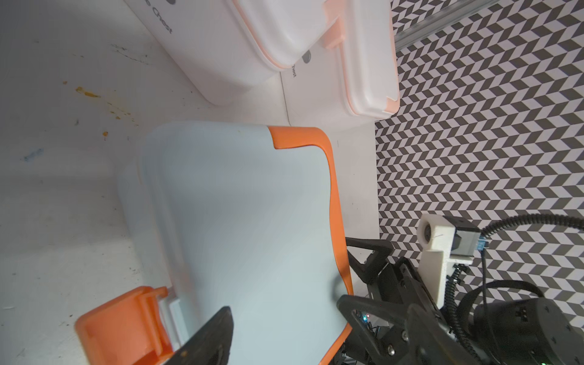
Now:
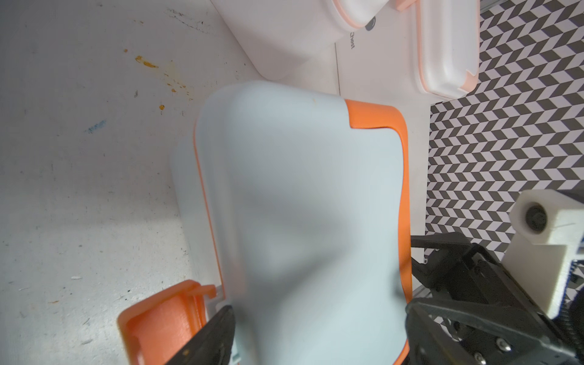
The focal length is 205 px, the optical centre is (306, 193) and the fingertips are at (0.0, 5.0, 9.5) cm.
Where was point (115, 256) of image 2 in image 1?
[55, 282]
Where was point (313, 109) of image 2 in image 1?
[236, 137]
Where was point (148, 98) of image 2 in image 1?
[90, 125]
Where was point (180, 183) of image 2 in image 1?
[127, 205]
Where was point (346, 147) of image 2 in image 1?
[272, 166]
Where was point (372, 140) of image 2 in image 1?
[297, 158]
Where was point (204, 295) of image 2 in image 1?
[157, 297]
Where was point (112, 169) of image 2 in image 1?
[51, 195]
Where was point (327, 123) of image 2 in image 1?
[254, 147]
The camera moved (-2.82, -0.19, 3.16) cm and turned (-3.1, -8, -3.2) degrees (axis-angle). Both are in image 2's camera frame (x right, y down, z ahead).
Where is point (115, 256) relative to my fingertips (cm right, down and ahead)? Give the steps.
In image 1: (55, 282)
Lens distortion: small
Corrected for the turn = (55, 282) rotated by (3.1, 8, 3.2) degrees = (117, 247)
Shift in y = 247 - 256 = -9 px, too small to triangulate
Estimated depth ≈ 17.2 cm
Right of the camera ≈ -16.2 cm
Down from the camera ≈ 5.0 cm
From the fingertips = (right, down, depth) - fingertips = (-16.2, 5.0, 17.2) - (0.0, 5.0, 9.5) = (-16.2, 0.0, 7.7) cm
Between the fingers? no
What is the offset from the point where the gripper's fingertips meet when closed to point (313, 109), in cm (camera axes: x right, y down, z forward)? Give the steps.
In image 1: (236, 137)
Lens distortion: small
Corrected for the turn = (236, 137) rotated by (3.1, 8, 3.2) degrees = (269, 124)
Shift in x = 269 - 313 = -44 px
Pixels from centre = 269 - 306 = -37 px
Depth = (focal length · move right - pixels from centre · move ahead) / shift = (205 · (-2.82) - (-37) · 3.16) / (-44) = (-578.1 - (-116.92)) / (-44) = -461.18 / (-44) = 10.5 cm
Right of the camera ≈ 0.3 cm
Down from the camera ≈ -4.1 cm
From the fingertips = (right, down, depth) - fingertips = (0.3, -4.1, 10.5) - (0.0, 5.0, 9.5) = (0.3, -9.1, 1.0) cm
Between the fingers? no
